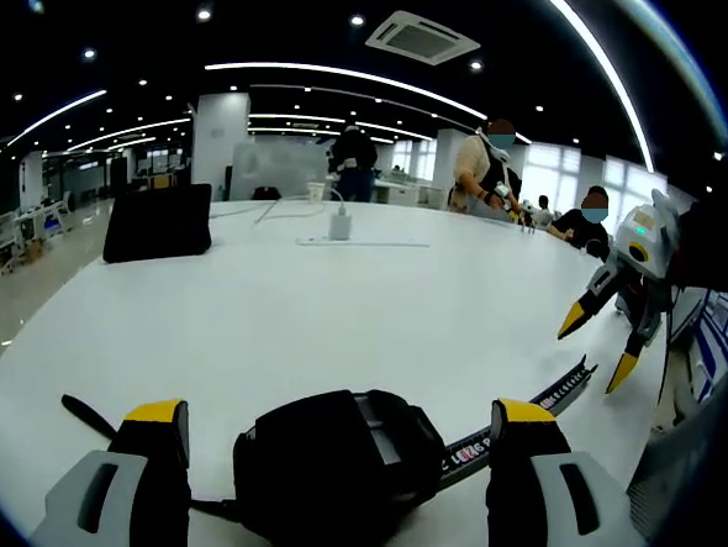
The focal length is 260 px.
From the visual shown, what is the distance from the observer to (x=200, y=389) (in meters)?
0.158

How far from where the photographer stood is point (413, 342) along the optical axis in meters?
0.259

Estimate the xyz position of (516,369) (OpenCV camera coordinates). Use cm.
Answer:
(16.2, 9.9, 22.7)

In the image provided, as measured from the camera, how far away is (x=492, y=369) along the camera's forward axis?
227mm

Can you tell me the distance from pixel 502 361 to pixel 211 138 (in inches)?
222.41

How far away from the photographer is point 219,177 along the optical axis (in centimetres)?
437.4

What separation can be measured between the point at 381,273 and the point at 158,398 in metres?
0.350

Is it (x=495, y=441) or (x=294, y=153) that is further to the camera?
(x=294, y=153)

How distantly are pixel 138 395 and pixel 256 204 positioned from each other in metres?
0.882

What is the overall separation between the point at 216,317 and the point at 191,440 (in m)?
0.151

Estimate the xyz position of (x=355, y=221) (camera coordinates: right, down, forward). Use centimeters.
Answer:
(-2.3, -15.4, 76.6)

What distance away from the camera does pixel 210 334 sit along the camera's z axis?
8.72 inches

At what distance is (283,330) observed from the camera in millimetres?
249

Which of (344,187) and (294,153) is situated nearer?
(294,153)

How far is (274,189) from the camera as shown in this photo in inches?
41.99

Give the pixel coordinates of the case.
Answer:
[336,472]

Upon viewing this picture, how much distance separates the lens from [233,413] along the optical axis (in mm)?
149

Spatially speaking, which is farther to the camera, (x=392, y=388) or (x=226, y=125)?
(x=226, y=125)
